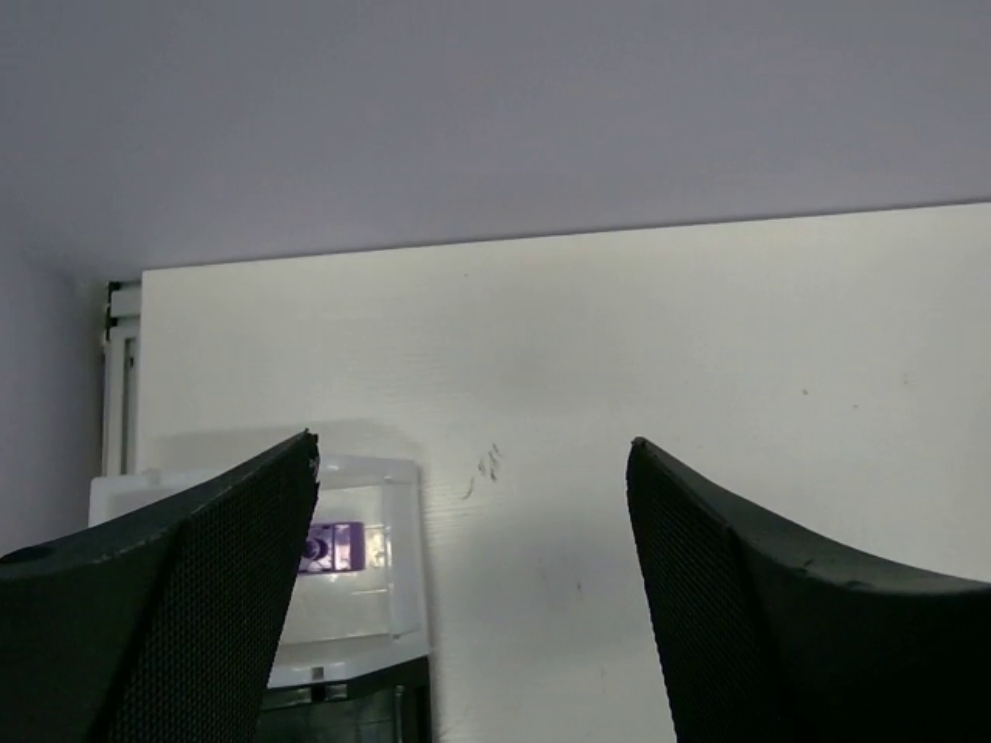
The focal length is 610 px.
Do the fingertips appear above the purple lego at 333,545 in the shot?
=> yes
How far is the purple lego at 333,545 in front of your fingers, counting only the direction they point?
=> 8.2 centimetres
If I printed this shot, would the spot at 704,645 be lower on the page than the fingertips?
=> yes
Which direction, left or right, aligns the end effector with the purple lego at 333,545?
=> left
